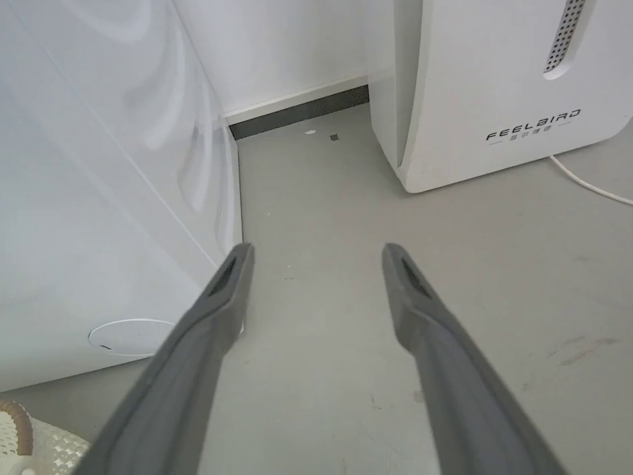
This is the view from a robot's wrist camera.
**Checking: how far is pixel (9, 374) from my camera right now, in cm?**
approx. 41.3 cm

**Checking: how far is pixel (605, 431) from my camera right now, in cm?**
approx. 32.5 cm

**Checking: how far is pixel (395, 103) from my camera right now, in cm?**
approx. 45.5 cm

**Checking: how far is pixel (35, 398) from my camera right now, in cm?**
approx. 46.2 cm

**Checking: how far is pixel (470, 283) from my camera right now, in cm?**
approx. 45.3 cm

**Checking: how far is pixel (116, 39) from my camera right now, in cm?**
approx. 29.8 cm

